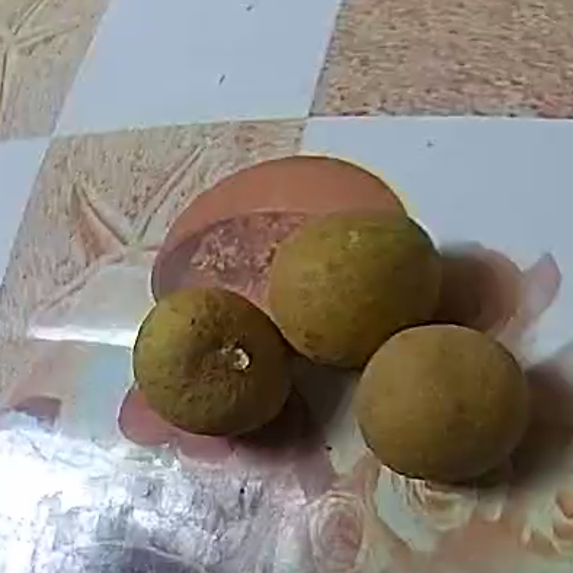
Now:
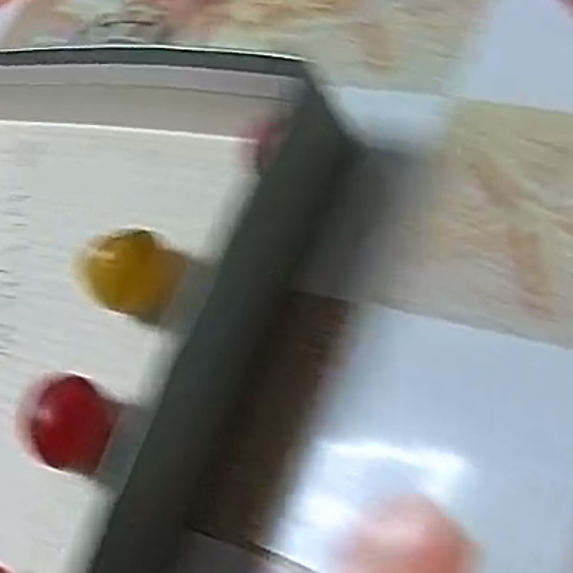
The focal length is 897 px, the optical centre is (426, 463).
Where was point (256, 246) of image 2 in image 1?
out of view
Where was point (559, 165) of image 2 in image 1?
[26, 6]
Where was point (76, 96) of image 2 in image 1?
out of view
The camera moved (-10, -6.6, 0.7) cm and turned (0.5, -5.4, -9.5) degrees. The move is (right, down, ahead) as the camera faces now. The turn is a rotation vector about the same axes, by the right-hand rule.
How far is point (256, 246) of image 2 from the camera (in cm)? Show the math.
Same point in image 1: out of view, so can't triangulate
Depth by eye: about 19.6 cm
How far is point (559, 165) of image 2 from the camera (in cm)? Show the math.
Same point in image 1: (26, 6)
Lens distortion: too large to triangulate
Depth by eye: about 20.8 cm
